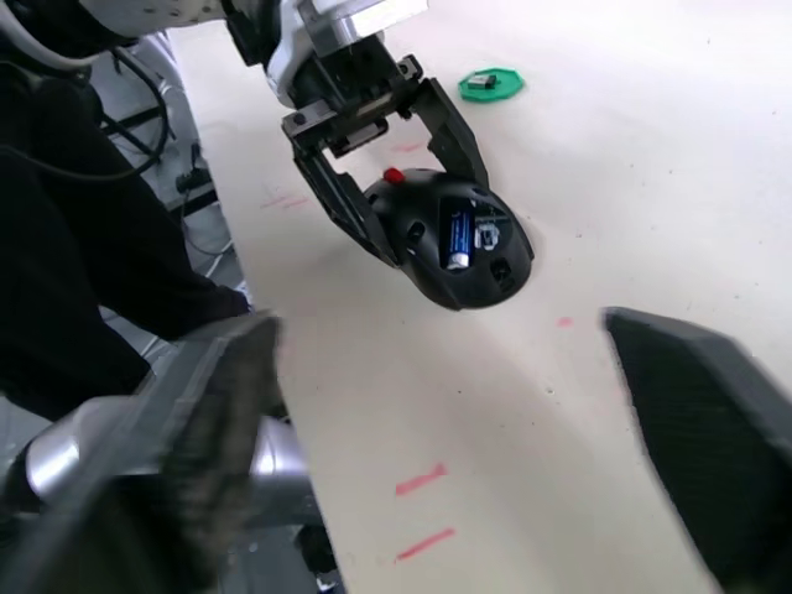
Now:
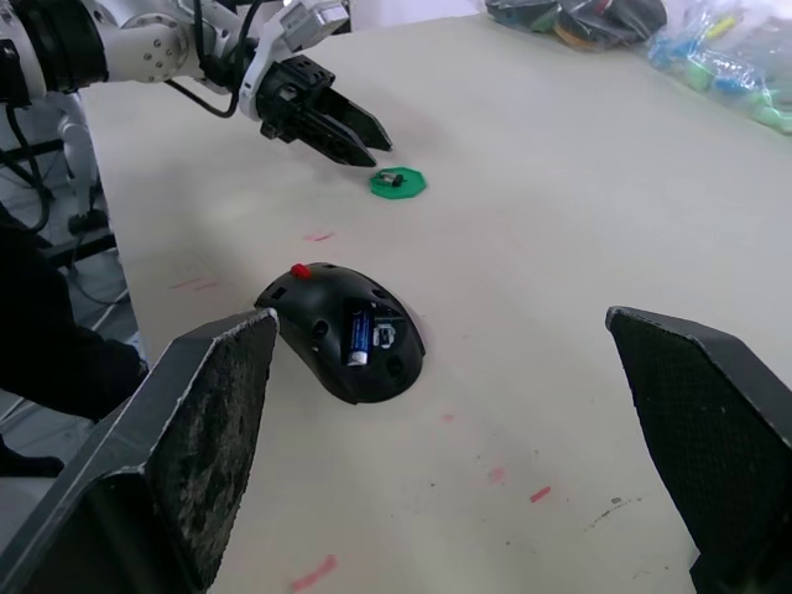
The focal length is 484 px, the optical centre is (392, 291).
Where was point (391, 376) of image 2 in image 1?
[496, 280]
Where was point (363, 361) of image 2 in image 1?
[464, 264]
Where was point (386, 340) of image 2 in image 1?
[489, 242]
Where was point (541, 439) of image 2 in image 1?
hidden
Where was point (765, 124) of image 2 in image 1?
out of view
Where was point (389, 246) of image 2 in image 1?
[486, 149]
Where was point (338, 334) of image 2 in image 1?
[436, 237]
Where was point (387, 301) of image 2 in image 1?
[489, 198]
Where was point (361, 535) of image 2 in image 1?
[472, 442]
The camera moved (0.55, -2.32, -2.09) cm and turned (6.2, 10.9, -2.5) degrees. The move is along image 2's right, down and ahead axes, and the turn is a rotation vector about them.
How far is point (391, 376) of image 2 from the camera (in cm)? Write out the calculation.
Match in image 1: (496, 280)
Lens distortion: small
With the camera's turn undone = (496, 280) rotated by (-6.2, -10.9, 2.5) degrees = (402, 335)
Shift in y = 335 - 376 = -41 px
Pixels from centre = 335 - 291 = 44 px
Depth = (focal length × move down - pixels from centre × move ahead) / shift = (484 × (-2.32) - 44 × (-2.09)) / (-41) = (-1122.88 - (-91.96)) / (-41) = -1030.92 / (-41) = 25.1 cm
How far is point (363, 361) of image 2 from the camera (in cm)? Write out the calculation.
Match in image 1: (464, 264)
Lens distortion: small
With the camera's turn undone = (464, 264) rotated by (-6.2, -10.9, 2.5) degrees = (371, 318)
Shift in y = 318 - 361 = -43 px
Pixels from centre = 318 - 291 = 27 px
Depth = (focal length × move down - pixels from centre × move ahead) / shift = (484 × (-2.32) - 27 × (-2.09)) / (-43) = (-1122.88 - (-56.43)) / (-43) = -1066.45 / (-43) = 24.8 cm
